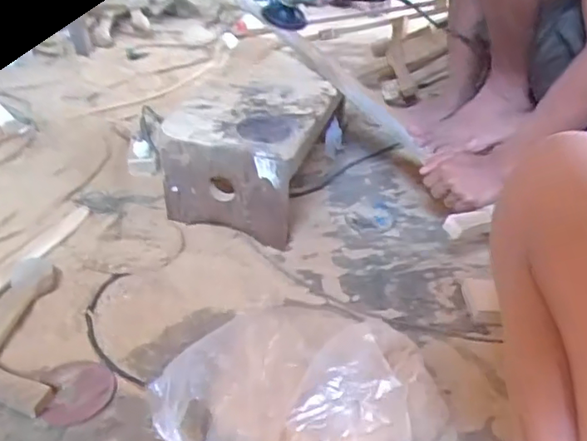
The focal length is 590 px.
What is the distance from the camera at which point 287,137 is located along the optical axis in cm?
91.8

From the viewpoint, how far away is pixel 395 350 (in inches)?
30.08

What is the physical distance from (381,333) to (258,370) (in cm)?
16.5

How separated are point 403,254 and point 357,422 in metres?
0.43

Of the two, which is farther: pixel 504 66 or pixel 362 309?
pixel 504 66

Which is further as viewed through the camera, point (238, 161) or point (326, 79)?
point (326, 79)

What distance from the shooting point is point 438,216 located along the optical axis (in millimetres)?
1121

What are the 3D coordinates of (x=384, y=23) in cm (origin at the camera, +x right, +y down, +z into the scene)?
(24.9, -53.8, 161.8)

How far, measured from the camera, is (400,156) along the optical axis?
4.111 feet

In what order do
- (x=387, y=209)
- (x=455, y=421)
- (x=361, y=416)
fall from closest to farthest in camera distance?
1. (x=361, y=416)
2. (x=455, y=421)
3. (x=387, y=209)

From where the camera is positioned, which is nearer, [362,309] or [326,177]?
[362,309]

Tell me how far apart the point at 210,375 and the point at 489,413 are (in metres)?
0.36

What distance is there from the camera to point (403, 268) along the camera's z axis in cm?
98.5

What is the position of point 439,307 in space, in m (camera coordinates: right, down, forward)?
(0.227, 0.135, 0.917)

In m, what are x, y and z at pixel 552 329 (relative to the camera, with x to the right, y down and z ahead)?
(0.190, 0.080, 0.433)

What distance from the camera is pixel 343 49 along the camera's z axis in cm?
174.3

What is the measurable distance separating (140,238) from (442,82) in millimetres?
828

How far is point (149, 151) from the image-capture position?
115.4cm

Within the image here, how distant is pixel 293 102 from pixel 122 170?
38.4cm

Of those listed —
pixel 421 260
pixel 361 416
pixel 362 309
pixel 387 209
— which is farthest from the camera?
pixel 387 209

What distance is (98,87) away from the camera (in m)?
1.47

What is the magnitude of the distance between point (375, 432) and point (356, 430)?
0.02 meters

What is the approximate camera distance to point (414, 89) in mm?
1375
